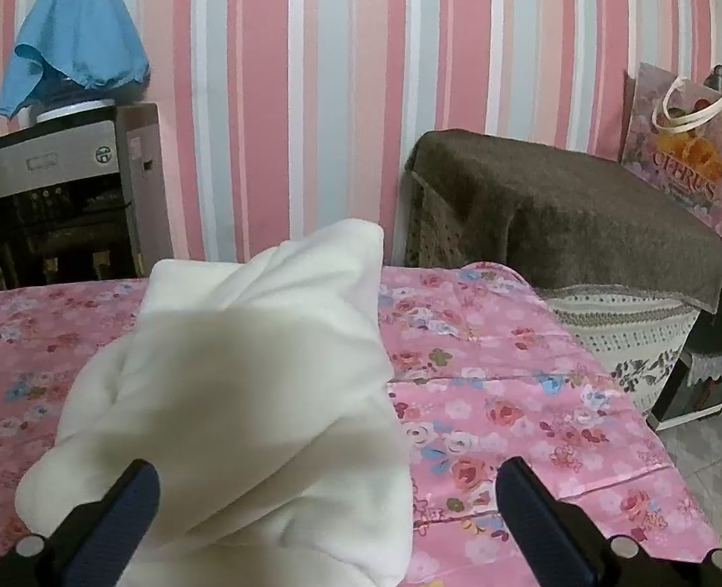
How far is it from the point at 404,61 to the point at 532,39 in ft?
1.303

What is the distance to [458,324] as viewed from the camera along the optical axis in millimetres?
538

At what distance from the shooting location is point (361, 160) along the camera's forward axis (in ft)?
3.447

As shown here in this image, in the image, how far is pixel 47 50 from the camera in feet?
1.775

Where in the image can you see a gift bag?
[692, 154]

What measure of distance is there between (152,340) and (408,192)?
3.132ft

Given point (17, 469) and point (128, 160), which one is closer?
point (17, 469)

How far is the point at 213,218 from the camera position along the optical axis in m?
1.053

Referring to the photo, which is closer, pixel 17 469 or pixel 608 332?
pixel 17 469

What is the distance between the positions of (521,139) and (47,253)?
4.137 feet

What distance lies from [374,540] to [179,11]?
1.112 metres

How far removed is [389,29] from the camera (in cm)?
89.2

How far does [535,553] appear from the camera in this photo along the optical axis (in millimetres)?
76

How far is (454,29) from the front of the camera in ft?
2.982

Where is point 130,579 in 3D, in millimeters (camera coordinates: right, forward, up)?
(-148, 188, -183)

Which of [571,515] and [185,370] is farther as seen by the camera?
[185,370]

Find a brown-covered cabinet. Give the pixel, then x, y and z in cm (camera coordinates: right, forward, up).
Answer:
(559, 214), at (35.0, 66.3, 14.5)

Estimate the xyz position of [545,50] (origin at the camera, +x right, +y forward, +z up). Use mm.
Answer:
(542, 958, 712)

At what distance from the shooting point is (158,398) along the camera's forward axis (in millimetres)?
211
